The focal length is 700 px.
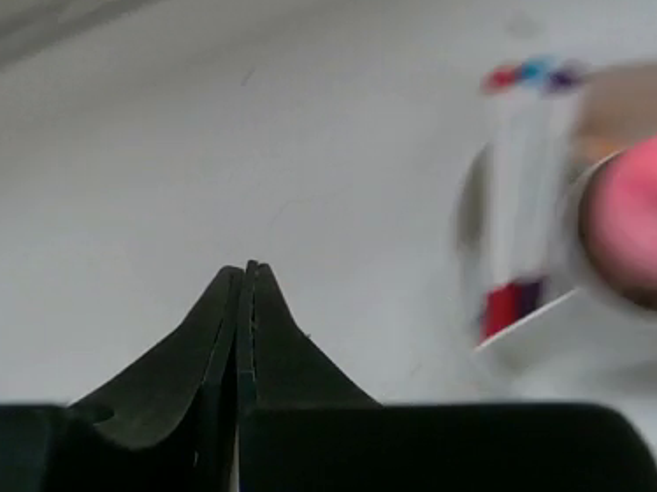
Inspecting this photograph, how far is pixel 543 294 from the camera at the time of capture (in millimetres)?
271

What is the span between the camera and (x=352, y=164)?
1.300 feet

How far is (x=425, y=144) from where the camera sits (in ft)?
1.27

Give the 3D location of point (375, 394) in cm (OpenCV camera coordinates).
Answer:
(2.3, 7.6, 36.7)

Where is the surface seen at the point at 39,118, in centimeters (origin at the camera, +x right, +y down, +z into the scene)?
(-20.6, -9.0, 47.4)

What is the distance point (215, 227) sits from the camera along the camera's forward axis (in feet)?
1.36

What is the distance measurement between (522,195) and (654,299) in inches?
2.46

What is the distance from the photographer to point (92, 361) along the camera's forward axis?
16.52 inches

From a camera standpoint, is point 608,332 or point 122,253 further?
point 122,253

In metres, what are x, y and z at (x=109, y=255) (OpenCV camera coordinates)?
(-0.139, 0.006, 0.432)

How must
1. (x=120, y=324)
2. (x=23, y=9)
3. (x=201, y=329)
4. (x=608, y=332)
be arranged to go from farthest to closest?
(x=23, y=9) > (x=120, y=324) > (x=608, y=332) > (x=201, y=329)

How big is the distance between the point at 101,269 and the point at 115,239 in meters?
0.02

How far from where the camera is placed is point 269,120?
1.372 ft

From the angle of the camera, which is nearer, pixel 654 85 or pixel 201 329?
pixel 201 329

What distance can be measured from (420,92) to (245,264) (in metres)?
0.14

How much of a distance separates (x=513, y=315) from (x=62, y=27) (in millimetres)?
390

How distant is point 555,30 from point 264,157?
178 mm

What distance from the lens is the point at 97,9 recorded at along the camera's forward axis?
48.1cm

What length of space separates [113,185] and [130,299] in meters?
0.08

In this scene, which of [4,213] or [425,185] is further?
[4,213]

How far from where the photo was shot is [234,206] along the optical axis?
1.355ft

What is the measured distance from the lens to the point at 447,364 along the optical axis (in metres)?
0.36

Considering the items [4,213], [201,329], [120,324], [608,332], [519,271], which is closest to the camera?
[201,329]
